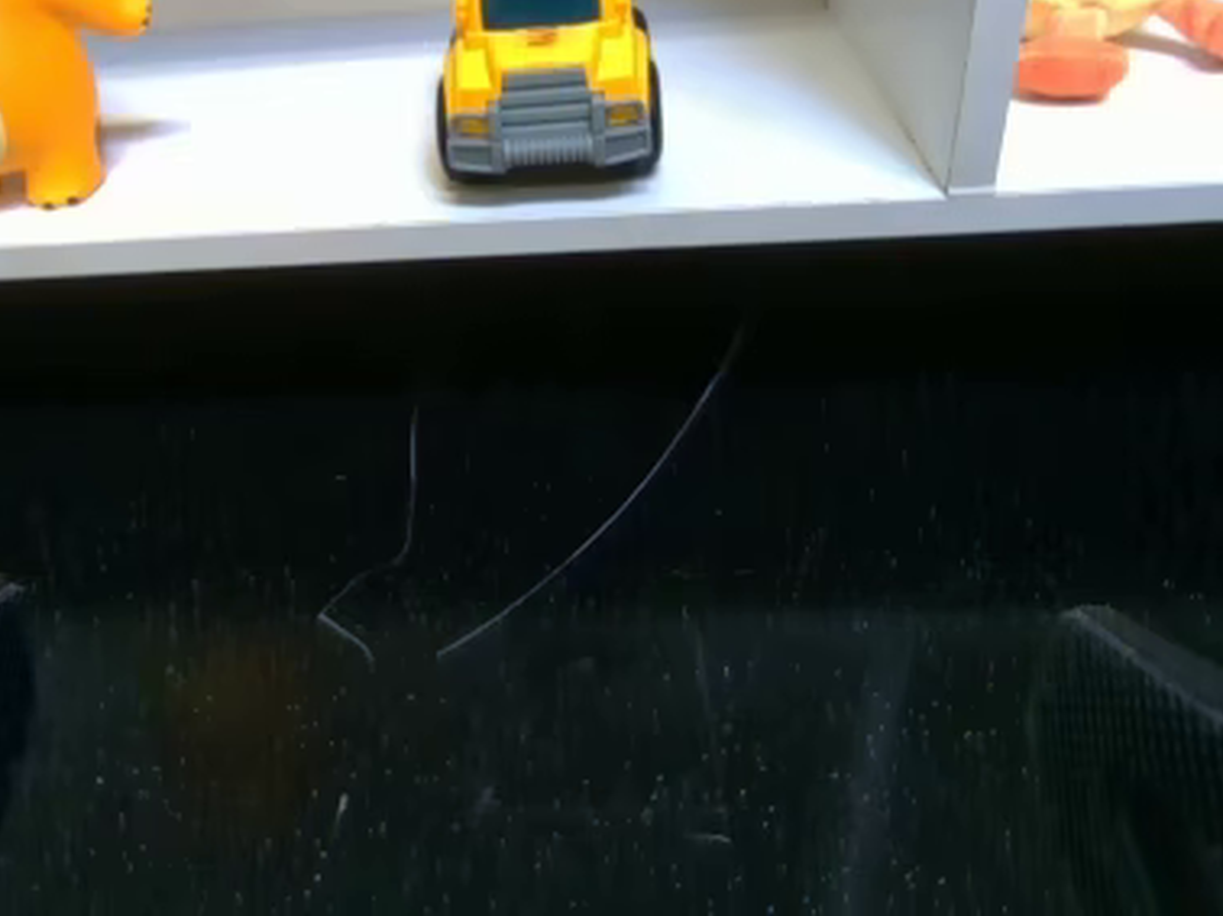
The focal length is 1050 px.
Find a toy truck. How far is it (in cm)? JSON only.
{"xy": [548, 92], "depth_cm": 27.9}
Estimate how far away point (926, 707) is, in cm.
25.6
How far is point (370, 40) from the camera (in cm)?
43.7
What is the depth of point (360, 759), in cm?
26.0
